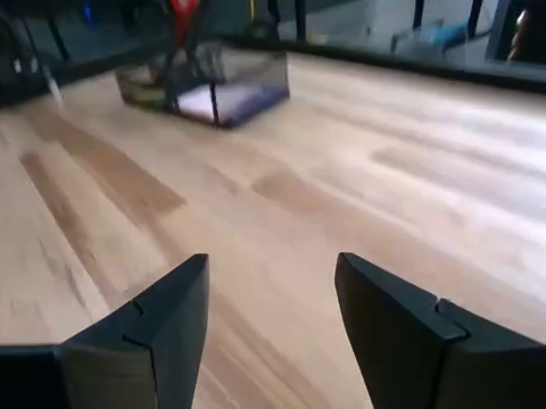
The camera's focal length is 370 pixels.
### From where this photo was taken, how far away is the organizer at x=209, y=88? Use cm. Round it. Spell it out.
forty-one centimetres

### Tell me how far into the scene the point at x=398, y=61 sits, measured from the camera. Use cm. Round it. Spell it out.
forty-eight centimetres

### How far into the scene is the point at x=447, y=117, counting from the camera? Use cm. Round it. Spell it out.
thirty-six centimetres

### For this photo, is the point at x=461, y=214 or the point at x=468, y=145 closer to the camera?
the point at x=461, y=214

